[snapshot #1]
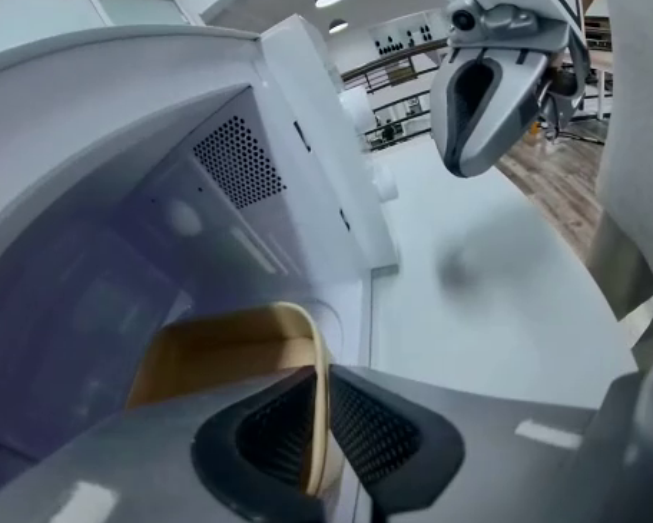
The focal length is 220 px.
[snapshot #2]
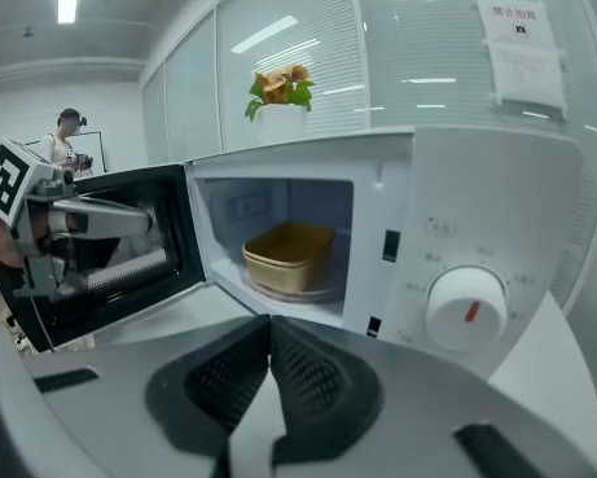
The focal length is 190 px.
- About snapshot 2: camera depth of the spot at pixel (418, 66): 56 centimetres
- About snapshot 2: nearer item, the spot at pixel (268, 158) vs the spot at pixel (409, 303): the spot at pixel (409, 303)
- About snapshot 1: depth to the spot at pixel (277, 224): 16 centimetres
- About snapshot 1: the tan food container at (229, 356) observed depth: 16 centimetres
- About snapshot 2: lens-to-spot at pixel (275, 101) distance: 25 centimetres
